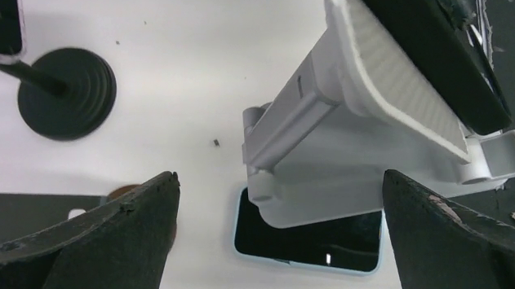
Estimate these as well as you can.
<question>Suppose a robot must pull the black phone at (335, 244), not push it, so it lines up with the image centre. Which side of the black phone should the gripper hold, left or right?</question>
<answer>left</answer>
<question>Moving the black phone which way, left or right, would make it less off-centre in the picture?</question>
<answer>left</answer>
